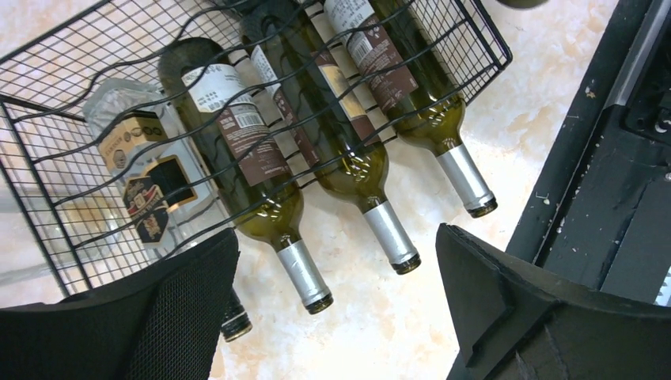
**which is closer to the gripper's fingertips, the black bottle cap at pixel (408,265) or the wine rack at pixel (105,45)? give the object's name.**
the black bottle cap

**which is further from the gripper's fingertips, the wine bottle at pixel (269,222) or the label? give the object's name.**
the label

